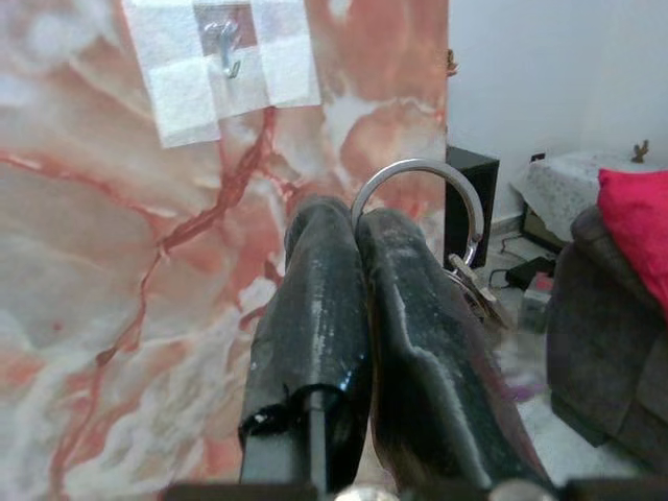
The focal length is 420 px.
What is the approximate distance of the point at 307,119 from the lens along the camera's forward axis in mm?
264

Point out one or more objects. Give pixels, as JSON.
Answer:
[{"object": "silver key ring", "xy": [418, 198]}]

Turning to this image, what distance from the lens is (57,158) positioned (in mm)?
210

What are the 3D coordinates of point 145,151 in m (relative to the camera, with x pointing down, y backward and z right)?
(-0.049, -0.228, -0.100)

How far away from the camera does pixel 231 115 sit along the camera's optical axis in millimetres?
241

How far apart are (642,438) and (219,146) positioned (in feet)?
3.364

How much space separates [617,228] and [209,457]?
0.799 m

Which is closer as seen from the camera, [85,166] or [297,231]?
[297,231]

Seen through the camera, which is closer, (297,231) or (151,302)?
(297,231)

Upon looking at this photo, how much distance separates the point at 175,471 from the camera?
31.6 centimetres

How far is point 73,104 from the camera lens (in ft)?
0.675

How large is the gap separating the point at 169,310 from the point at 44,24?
163 millimetres

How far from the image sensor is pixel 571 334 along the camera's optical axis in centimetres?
92.5

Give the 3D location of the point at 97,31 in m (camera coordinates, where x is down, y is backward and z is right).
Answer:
(-0.100, -0.200, -0.111)

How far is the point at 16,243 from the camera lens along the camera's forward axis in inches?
8.46

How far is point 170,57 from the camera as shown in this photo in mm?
217

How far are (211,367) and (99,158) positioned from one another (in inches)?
6.24

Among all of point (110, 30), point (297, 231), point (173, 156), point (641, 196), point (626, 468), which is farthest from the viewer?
point (626, 468)
